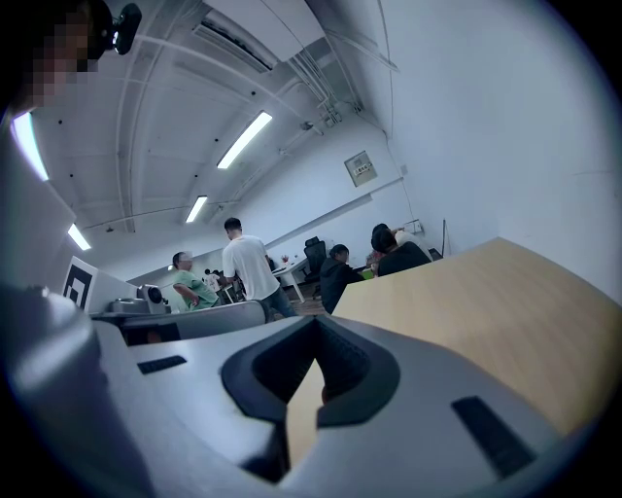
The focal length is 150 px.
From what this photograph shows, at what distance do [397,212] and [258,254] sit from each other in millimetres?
2430

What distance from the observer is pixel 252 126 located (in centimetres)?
157.3

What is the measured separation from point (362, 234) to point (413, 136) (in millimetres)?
1966

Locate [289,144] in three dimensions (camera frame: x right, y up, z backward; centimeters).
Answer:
(-51.7, 223.4, -276.4)

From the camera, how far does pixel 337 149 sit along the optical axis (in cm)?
260.5

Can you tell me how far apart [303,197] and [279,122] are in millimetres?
1622

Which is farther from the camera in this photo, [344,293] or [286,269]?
[286,269]

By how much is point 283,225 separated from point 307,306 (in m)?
2.06

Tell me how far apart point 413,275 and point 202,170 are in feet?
12.74

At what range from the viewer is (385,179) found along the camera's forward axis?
2.37 m

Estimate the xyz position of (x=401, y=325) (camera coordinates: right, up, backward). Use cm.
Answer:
(30.9, -27.0, -43.1)

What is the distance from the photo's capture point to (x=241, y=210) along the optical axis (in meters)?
4.25

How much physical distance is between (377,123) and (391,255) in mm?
2666

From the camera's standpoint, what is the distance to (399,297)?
58.5cm

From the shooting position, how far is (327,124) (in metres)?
2.43

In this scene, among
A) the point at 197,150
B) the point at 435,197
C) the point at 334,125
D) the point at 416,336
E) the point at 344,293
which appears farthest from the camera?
the point at 334,125

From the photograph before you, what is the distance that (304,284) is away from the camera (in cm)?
383.6

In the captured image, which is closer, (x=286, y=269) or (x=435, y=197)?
(x=435, y=197)

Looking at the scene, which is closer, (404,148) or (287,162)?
(404,148)

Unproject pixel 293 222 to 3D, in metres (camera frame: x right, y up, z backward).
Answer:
(-0.485, 0.621, -3.497)

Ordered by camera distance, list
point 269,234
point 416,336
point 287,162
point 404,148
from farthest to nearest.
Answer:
1. point 269,234
2. point 287,162
3. point 404,148
4. point 416,336

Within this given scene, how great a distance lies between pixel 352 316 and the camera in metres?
0.62

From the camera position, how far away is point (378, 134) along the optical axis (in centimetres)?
216.5
